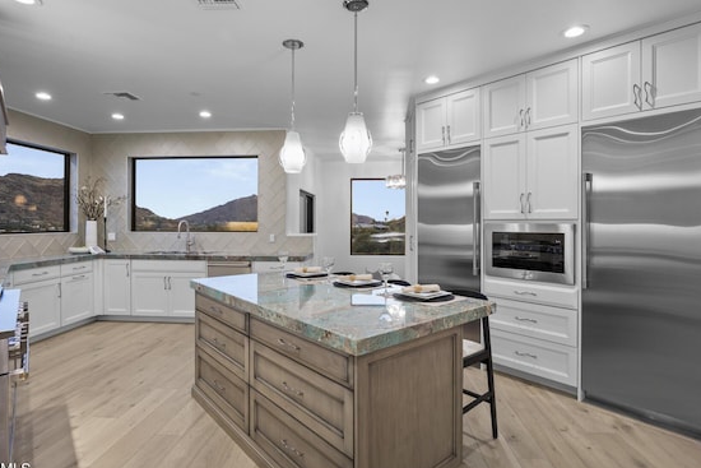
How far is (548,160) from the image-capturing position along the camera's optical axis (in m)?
3.19

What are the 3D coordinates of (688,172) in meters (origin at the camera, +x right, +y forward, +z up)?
(2.07, 2.52, 0.38)

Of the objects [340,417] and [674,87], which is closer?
[340,417]

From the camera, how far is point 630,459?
233 centimetres

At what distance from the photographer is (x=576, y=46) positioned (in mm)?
2998

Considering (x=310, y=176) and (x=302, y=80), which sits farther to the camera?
(x=310, y=176)

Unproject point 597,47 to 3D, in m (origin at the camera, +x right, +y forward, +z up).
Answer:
(1.76, 2.91, 1.33)

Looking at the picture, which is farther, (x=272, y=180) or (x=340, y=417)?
(x=272, y=180)

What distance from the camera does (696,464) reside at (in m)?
2.29

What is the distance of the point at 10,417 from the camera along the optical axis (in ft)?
7.36

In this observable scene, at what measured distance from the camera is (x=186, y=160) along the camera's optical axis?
596cm

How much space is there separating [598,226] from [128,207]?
5.72 m

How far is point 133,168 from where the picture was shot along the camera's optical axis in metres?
5.90

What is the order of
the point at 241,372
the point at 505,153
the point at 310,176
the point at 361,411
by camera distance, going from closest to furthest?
the point at 361,411
the point at 241,372
the point at 505,153
the point at 310,176

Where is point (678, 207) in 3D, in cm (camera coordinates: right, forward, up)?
(203, 256, 17)

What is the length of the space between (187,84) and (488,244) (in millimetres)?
3150

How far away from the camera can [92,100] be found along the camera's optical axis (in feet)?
14.1

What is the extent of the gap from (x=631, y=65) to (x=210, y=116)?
14.1ft

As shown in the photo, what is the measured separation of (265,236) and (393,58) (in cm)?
327

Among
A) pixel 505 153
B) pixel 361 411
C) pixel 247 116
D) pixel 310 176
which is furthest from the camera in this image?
pixel 310 176

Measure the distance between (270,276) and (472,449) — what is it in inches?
67.4

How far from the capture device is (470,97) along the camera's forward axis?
12.1 ft

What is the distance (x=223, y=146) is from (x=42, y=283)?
8.84 feet
